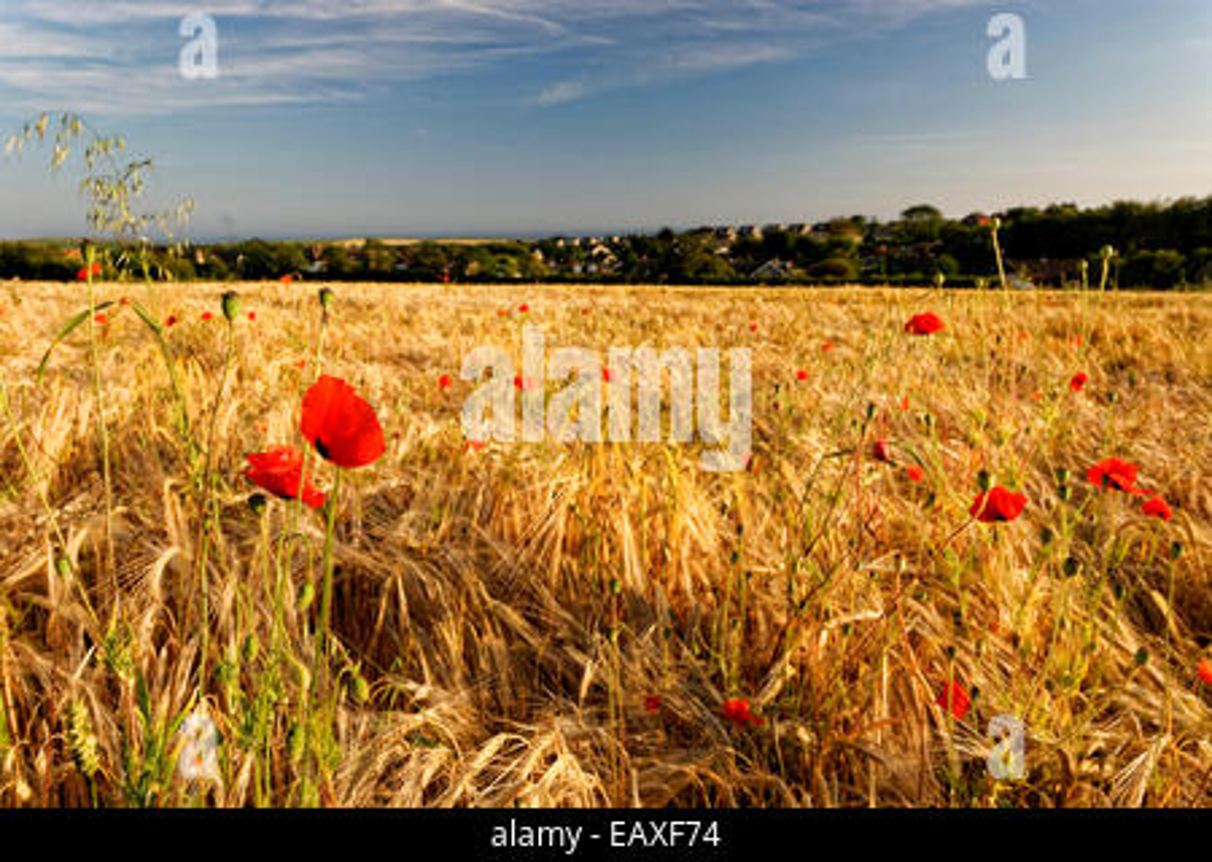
Prompt: To grasp the red poppy flower near 340,424, what opening width is needed? (Unit: inches) Reply in plain English.
Response: To fit around the red poppy flower near 340,424, the fingers should spread 2.5 in.

Prompt: Checking: how far is the red poppy flower near 340,424 from my camera right now? (Unit: inches) Reply in plain English.
Response: Along the camera's viewing axis, the red poppy flower near 340,424 is 23.3 in out.

